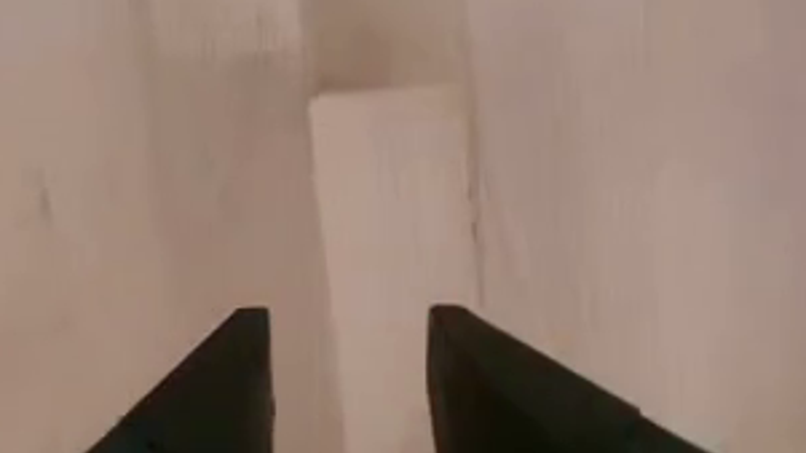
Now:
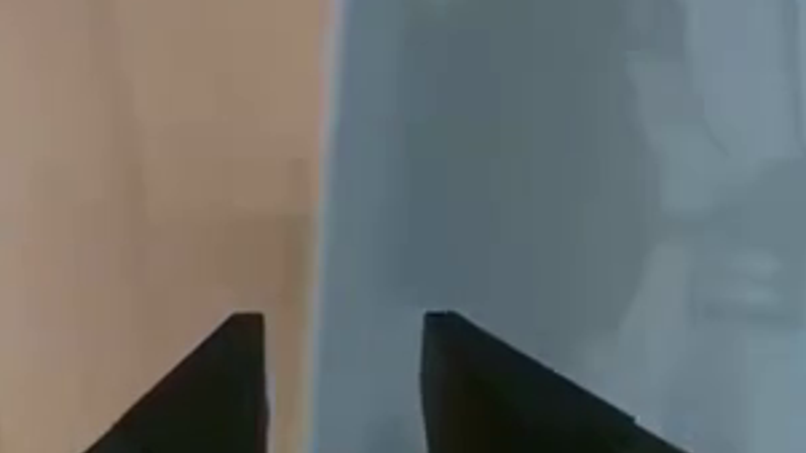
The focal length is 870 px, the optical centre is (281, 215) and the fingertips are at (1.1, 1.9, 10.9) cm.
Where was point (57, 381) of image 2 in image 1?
[92, 174]
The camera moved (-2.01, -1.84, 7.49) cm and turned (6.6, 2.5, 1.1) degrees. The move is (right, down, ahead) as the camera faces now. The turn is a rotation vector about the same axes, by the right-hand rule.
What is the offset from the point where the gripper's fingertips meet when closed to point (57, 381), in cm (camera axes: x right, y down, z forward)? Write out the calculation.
Match in image 1: (92, 174)
Lens distortion: small
With the camera's turn undone = (92, 174) rotated by (-6.6, -2.5, -1.1) degrees = (52, 278)
Disparity in y = 278 - 381 = -103 px
Pixels from centre = 278 - 215 = 63 px
Depth = (focal length × move down - pixels from centre × move ahead) / disparity = (870 × (-1.84) - 63 × 7.49) / (-103) = (-1600.8 - 471.87) / (-103) = -2072.67 / (-103) = 20.1 cm
Right of the camera = (x - centre x) × depth / focal length = (57 - 281) × 20.1 / 870 = -5.2 cm
Down from the camera = (y - centre y) × depth / focal length = (381 - 215) × 20.1 / 870 = 3.8 cm
From the fingertips = (right, down, depth) - fingertips = (-5.2, 3.8, 20.1) - (1.1, 1.9, 10.9) = (-6.3, 1.9, 9.2) cm
Between the fingers? no
